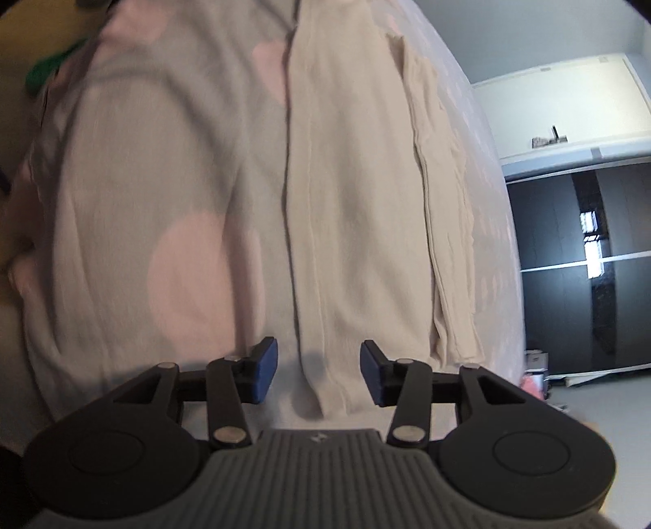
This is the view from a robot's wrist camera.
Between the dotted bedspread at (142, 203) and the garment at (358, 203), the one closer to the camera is the dotted bedspread.
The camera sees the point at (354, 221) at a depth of 224 mm.
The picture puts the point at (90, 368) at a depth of 92 mm.
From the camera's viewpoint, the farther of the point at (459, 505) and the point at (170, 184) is the point at (170, 184).
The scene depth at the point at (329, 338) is 191 mm.
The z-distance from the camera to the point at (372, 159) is 258 mm.
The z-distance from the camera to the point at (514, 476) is 39 mm.
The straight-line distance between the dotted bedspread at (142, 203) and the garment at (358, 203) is 159 mm.
